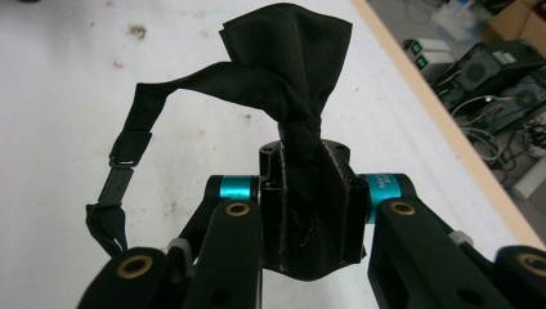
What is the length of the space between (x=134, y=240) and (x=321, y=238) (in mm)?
160

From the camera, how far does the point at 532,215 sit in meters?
1.241

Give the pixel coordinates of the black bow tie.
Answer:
[283,71]

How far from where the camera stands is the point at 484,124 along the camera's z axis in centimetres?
141.2

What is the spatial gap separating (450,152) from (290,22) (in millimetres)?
328

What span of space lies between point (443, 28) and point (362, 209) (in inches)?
96.89

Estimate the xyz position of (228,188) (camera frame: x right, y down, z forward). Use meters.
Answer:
(-0.014, 0.011, 0.088)

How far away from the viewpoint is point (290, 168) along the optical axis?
98 mm

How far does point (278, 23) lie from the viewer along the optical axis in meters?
0.091

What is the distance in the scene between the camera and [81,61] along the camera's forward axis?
0.264m

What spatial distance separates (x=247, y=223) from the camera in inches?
2.61

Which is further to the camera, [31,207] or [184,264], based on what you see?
[31,207]

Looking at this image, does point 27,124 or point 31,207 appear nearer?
point 31,207

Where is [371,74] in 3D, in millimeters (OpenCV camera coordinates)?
(135, -110, 379)

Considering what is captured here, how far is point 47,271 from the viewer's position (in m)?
0.177

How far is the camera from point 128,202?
0.694ft

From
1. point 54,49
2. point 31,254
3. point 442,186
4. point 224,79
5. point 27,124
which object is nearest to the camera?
point 224,79

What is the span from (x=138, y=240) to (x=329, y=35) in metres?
0.186
